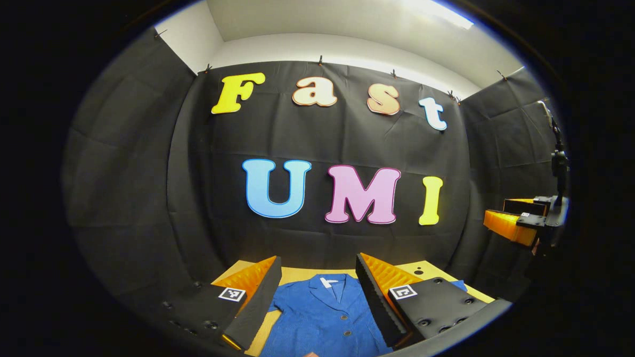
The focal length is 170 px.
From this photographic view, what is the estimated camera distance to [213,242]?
2.616 feet

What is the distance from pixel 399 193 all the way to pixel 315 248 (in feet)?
1.751

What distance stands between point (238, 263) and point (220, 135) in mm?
812

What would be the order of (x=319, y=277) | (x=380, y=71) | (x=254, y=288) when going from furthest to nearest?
(x=380, y=71) > (x=319, y=277) > (x=254, y=288)

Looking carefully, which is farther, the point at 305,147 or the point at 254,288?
the point at 305,147

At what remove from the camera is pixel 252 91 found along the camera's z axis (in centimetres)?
80.8

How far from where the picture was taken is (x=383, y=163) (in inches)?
31.64

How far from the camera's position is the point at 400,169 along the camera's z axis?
0.804m

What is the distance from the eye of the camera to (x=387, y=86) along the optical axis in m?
0.841

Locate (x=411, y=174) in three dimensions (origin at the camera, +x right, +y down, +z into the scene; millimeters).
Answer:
(495, -27, 801)

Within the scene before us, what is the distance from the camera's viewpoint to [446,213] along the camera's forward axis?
2.588ft

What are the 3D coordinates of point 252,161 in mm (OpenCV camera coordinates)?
(-320, -97, 789)

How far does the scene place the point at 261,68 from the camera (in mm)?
821

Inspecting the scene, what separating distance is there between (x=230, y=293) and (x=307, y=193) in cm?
73.3

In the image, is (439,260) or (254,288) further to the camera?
(439,260)

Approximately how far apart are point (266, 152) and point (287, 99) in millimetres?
353

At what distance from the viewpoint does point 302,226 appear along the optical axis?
0.796m

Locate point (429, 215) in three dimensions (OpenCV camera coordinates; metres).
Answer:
(0.624, 0.225, 0.782)

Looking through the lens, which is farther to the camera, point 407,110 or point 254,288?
point 407,110

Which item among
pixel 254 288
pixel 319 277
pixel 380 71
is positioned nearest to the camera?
pixel 254 288

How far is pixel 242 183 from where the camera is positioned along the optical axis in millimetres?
786

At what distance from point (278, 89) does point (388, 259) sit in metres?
1.232

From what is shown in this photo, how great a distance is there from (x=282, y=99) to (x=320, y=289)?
106.0 cm
